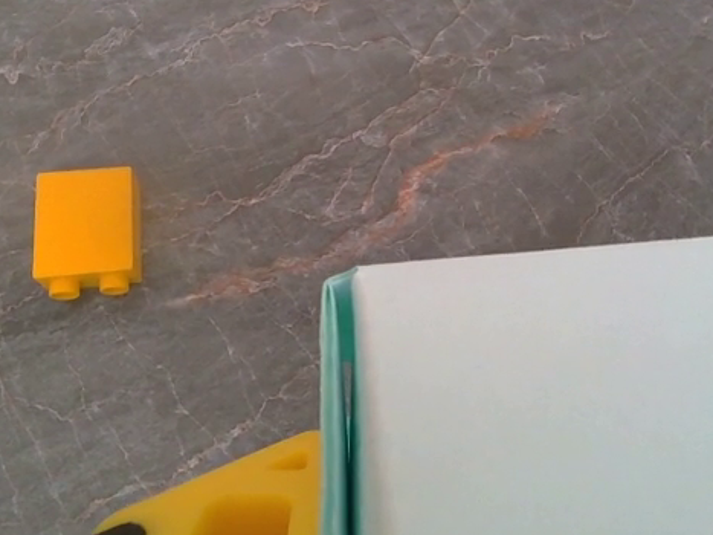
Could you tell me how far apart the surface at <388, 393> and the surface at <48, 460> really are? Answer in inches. Best guess: 6.9 inches.
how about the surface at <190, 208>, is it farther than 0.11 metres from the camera Yes.
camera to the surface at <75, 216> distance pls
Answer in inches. Its depth is about 7.9 inches.
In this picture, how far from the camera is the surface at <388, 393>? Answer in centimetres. That's 5.6 centimetres.
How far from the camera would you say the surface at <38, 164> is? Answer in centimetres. About 22.1 centimetres.
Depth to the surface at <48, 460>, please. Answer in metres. Looks like 0.190 metres.
